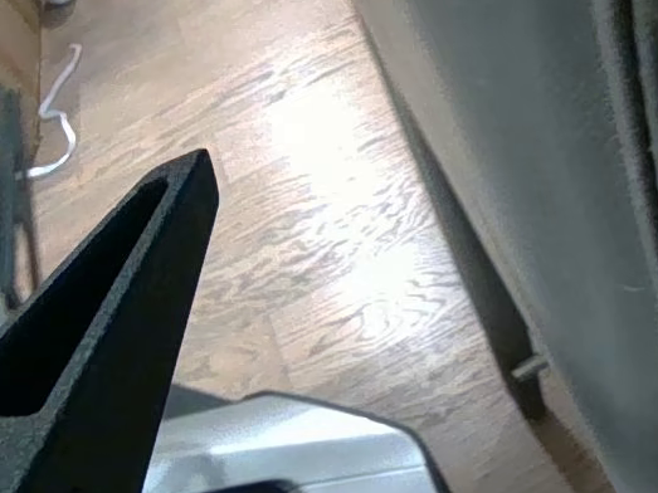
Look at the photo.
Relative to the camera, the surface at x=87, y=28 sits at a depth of 5 ft.
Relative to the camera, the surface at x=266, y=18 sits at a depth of 5 ft.
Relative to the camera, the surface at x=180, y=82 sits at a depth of 4 ft.
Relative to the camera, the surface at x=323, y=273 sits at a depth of 3 ft.
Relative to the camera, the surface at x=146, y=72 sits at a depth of 5 ft.
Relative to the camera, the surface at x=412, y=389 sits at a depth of 3 ft.
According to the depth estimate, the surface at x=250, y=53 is 4 ft from the camera.
